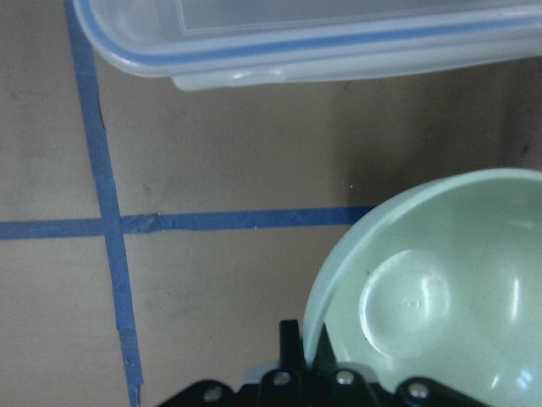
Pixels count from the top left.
Question: If I'm looking through this camera, how far away is pixel <117, 301>? Round it.
Answer: Approximately 22 centimeters.

Question: how far away is pixel <326, 336> from the camera in this shot
Round it.
Answer: Its depth is about 14 centimeters.

Question: Pixel <452, 278> and pixel <390, 250>: distance? Round it.
Answer: It comes to 4 centimeters.

Question: What depth does the camera see pixel <452, 278> at? Round it.
Answer: 20 centimeters.

Question: Compute the depth of pixel <340, 91> in camera coordinates. Round it.
Answer: Around 19 centimeters.

